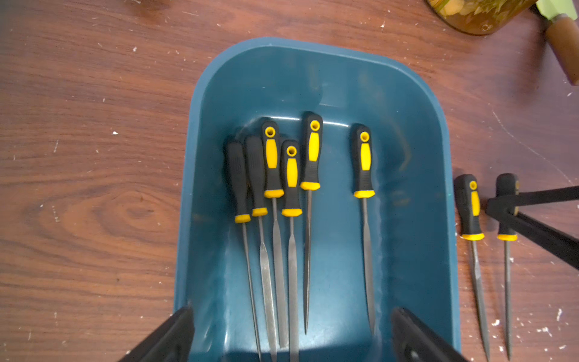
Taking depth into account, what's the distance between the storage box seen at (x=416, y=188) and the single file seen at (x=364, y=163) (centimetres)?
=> 4.6 cm
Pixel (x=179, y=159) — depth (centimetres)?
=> Pixel (x=179, y=159) sits about 17.1 cm away.
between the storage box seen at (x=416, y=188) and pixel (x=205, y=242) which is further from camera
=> I'd go with the storage box seen at (x=416, y=188).
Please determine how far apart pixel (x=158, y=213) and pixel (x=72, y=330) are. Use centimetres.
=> I'd say 9.5 cm.
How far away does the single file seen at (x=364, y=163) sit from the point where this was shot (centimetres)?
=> It's 18.3 cm away.
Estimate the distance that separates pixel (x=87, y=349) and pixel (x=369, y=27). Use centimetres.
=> The distance is about 36.7 cm.
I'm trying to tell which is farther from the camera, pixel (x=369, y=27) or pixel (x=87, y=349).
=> Farther: pixel (x=369, y=27)
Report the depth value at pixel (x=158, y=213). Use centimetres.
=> The depth is 16.4 cm.
